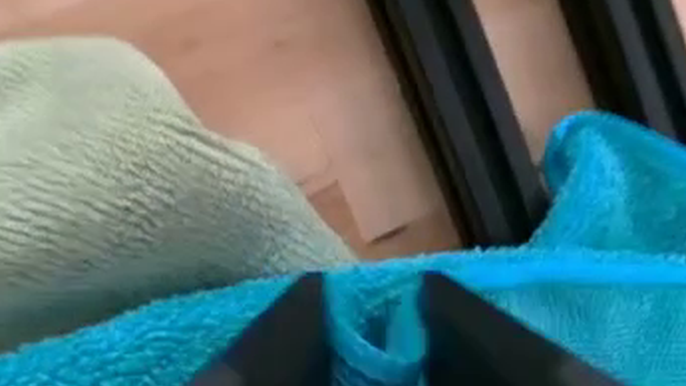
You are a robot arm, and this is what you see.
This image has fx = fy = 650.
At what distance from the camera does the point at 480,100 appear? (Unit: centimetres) 17.8 centimetres, roughly.
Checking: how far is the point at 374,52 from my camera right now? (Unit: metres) It's 0.181 metres away.
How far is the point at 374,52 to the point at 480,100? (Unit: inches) 1.3 inches
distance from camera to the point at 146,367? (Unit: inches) The depth is 4.2 inches.
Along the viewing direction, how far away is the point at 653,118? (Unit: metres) That's 0.191 metres.
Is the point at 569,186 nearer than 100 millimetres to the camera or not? No.
